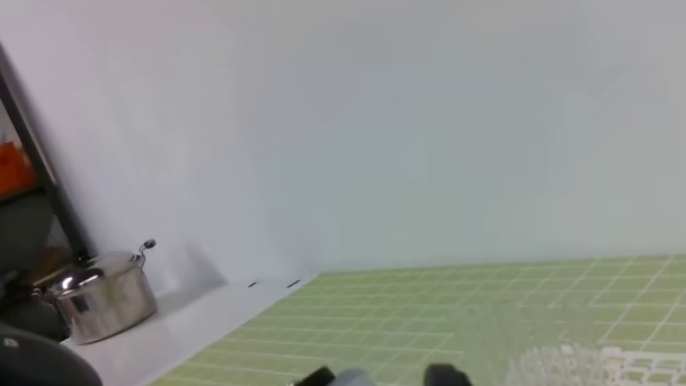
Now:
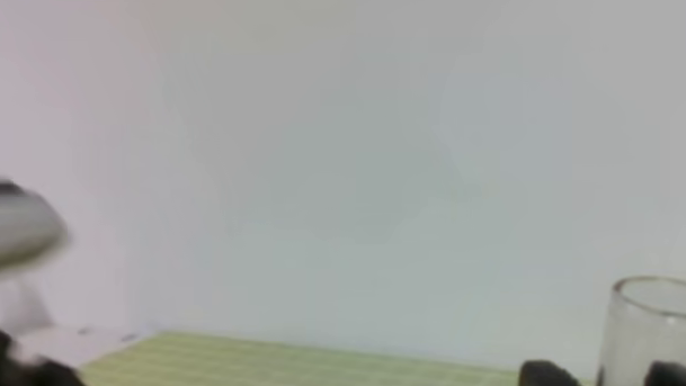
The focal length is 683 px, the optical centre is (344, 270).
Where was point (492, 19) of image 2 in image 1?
out of view
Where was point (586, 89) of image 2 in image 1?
out of view
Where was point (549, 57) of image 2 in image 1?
out of view
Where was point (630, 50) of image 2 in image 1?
out of view
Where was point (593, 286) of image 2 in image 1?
out of view
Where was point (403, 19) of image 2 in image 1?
out of view
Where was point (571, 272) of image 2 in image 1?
out of view
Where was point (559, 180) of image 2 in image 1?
out of view
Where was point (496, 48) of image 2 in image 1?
out of view
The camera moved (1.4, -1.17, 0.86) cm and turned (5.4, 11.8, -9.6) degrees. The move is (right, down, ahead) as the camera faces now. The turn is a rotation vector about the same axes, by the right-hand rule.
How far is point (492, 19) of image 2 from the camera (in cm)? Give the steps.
Match in image 1: out of view, so can't triangulate
Depth ≈ 71.9 cm
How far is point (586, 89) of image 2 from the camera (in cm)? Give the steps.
Match in image 1: out of view, so can't triangulate
Depth ≈ 70.5 cm
